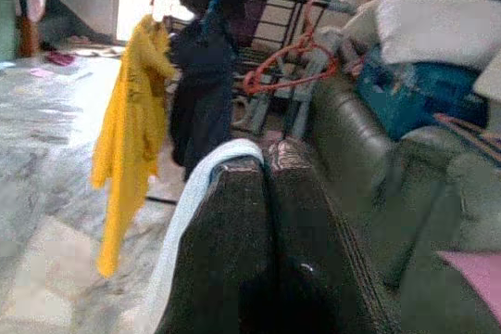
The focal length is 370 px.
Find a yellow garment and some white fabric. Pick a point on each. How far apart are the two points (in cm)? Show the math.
Yellow garment: pixel (133, 128), depth ≈ 77.5 cm
White fabric: pixel (197, 179), depth ≈ 8.9 cm
Gap across the image ≈ 18.3 cm
Depth gap = 77.5 − 8.9 = 68.6 cm
Total distance = √(gap across the image² + depth gap²) = √(18.3² + 68.6²) = 71.0 cm
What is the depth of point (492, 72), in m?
1.017
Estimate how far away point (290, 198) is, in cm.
7.0
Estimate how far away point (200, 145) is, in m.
0.816
